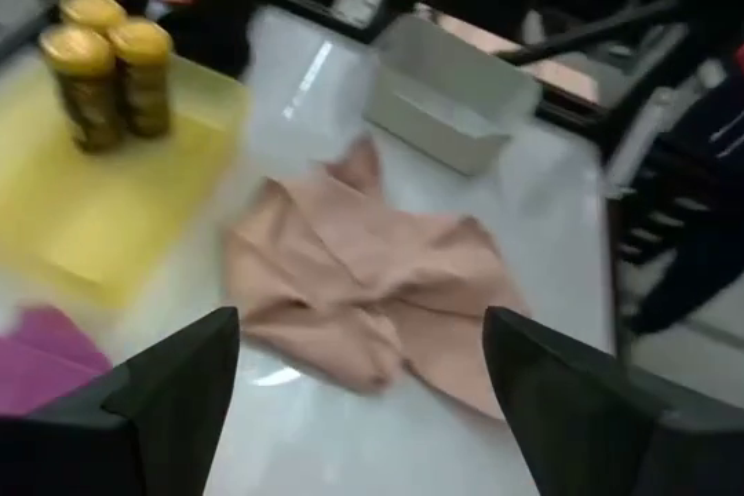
In the picture from the camera on the wrist, what's the up/down difference between the yellow-lidded spice jar at (79, 53) and the gripper's direction line?
Up: 0.085 metres
How much approach distance remains between the fingertips and the pink cloth at (367, 281)?
0.280 metres
Relative to my fingertips, how far to the side is the pink cloth at (367, 281)?
Right: 0.027 metres
How far must the jaws travel forward to reach the level of the yellow-lidded spice jar at (79, 53)?
0.298 metres
The yellow-lidded spice jar at (79, 53) is on the left or the right of the end effector?
Left
Estimate how far the yellow tray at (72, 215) sits to the left or right of the gripper tips.
Left: 0.245 metres
